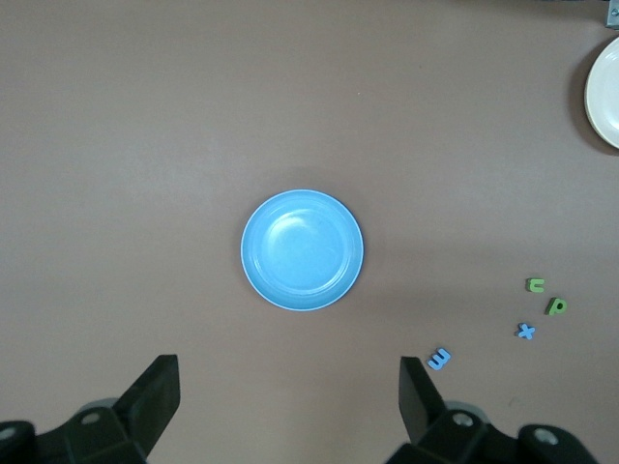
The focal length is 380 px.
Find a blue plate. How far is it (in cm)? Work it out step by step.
Pixel: (302, 244)
Edge pixels: (259, 207), (344, 293)
Span in the image = √((344 − 259)² + (293 − 207)²) = 121 px
Physical span ≈ 19.9 cm
Depth = focal length × physical span / span in the image = 380 × 19.9 / 121 = 62.5 cm
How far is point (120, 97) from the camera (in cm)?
61.5
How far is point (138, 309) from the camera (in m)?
0.642
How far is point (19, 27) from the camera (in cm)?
60.5
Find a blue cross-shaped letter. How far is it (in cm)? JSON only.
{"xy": [527, 331], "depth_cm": 64.8}
